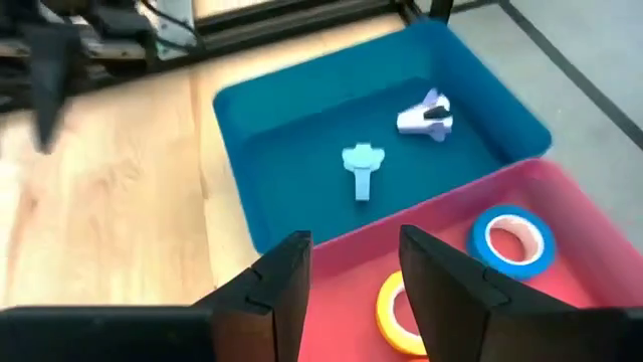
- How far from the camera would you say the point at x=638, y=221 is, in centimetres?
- ~98.8 centimetres
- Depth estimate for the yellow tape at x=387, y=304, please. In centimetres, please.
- ~23.6 centimetres
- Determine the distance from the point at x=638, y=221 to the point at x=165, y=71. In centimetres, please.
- ~133.4 centimetres
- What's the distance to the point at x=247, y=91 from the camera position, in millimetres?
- ~319 millimetres
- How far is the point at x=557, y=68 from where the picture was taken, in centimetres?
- ~134.8 centimetres
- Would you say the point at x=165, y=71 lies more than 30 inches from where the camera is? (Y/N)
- N
